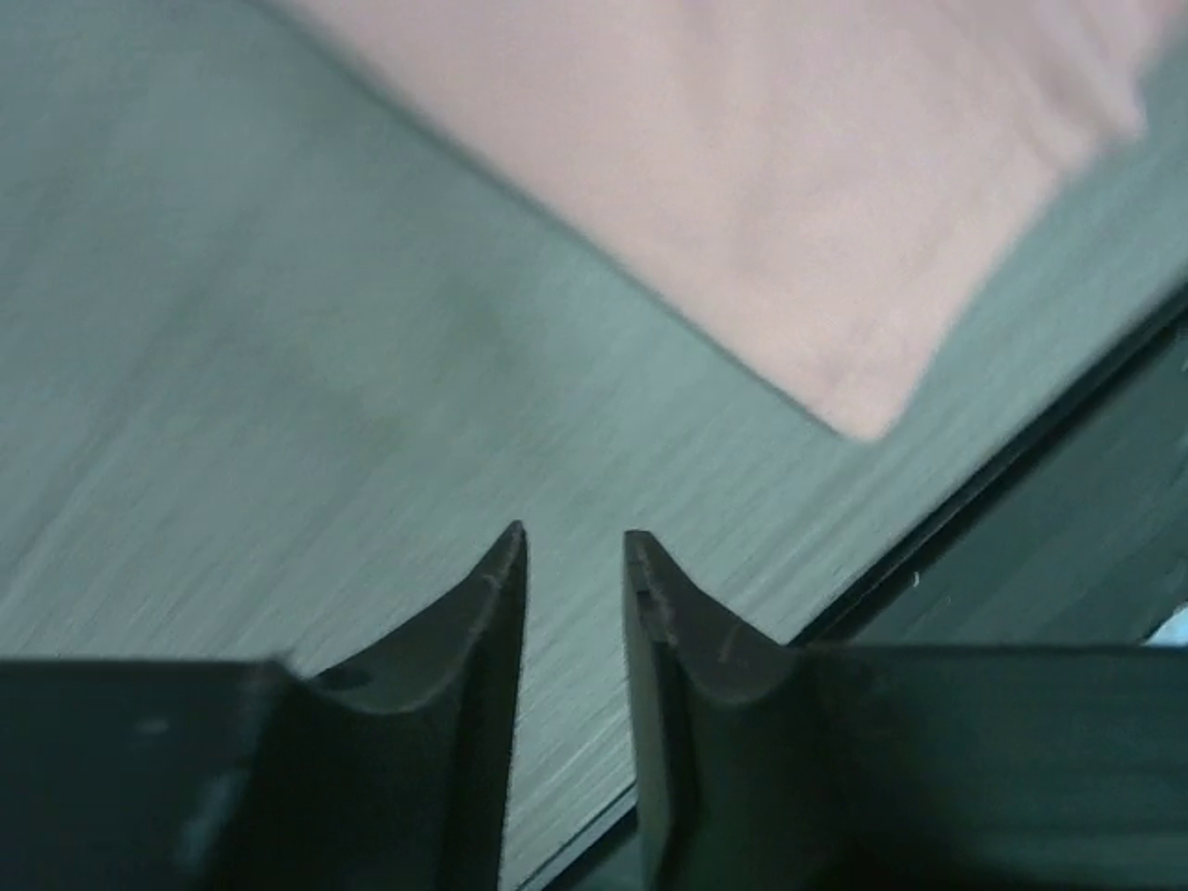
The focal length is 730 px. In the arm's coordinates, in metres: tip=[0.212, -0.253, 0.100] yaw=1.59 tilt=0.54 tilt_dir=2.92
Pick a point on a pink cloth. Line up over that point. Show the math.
Pink cloth: at (813, 171)
Where the gripper would land: (543, 413)
Offset right in the image ≈ 0.080 m
Offset up in the image ≈ 0.072 m
Image right, in the arm's axes = (cos(yaw), sin(yaw)) = (cos(1.59), sin(1.59)) = (-0.019, 1.000)
Image up, in the arm's axes = (-sin(yaw), cos(yaw)) = (-1.000, -0.019)
Move = offset right × image right + offset up × image up = 0.080 × (-0.019, 1.000) + 0.072 × (-1.000, -0.019) = (-0.074, 0.079) m
New position = tip + move = (0.212, -0.253) + (-0.074, 0.079) = (0.138, -0.174) m
Distance to move = √((-0.074)² + 0.079²) = 0.108 m
Lined up before moving (within 0.02 m)? 0.108 ≥ 0.02, so no
